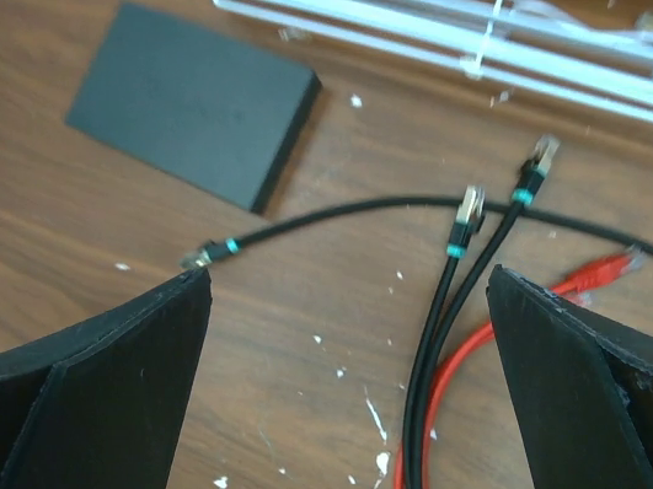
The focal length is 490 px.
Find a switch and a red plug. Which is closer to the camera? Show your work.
Switch: at (193, 106), depth ≈ 32.2 cm
Red plug: at (613, 268), depth ≈ 27.5 cm
Depths: 27.5 < 32.2
Closer to the camera: red plug
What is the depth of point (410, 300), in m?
0.31
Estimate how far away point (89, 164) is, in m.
0.36
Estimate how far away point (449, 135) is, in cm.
31.4
